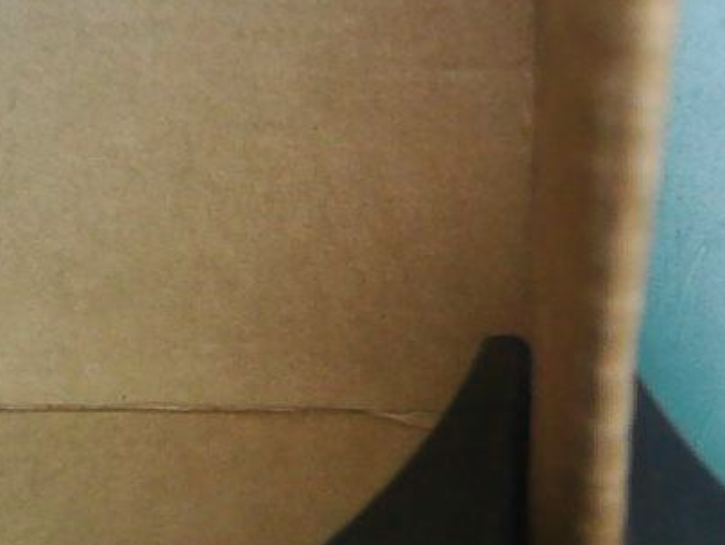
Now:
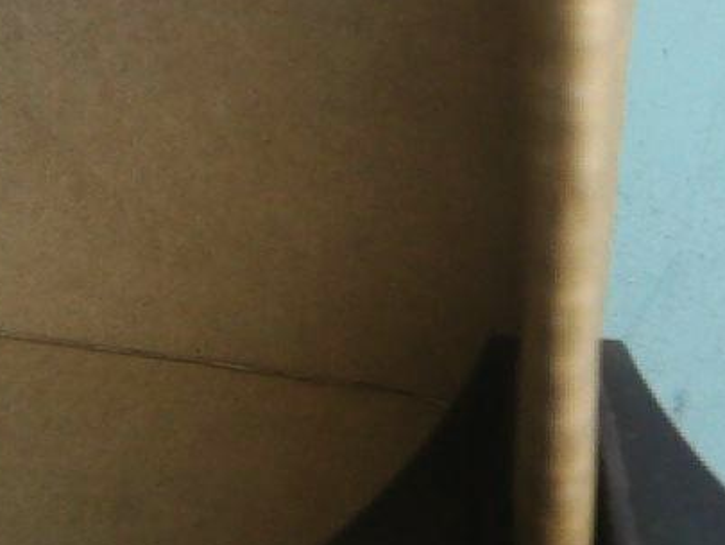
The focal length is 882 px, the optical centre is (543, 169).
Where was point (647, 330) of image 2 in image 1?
out of view
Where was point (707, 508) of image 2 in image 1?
on the gripper
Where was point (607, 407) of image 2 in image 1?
on the gripper
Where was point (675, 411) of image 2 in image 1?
out of view
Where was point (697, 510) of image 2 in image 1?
on the gripper
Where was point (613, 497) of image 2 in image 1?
on the gripper
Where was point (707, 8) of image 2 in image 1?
out of view
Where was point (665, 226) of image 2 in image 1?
out of view
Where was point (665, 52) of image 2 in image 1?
out of view
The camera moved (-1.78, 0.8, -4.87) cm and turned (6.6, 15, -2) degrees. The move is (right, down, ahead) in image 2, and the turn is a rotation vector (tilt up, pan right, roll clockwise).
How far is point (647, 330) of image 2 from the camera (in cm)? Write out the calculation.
Match in image 1: out of view, so can't triangulate
Depth by eye: about 35.5 cm
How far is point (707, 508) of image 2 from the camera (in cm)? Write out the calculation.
Match in image 1: it moves with the camera, so can't triangulate
Depth by eye: about 8.0 cm
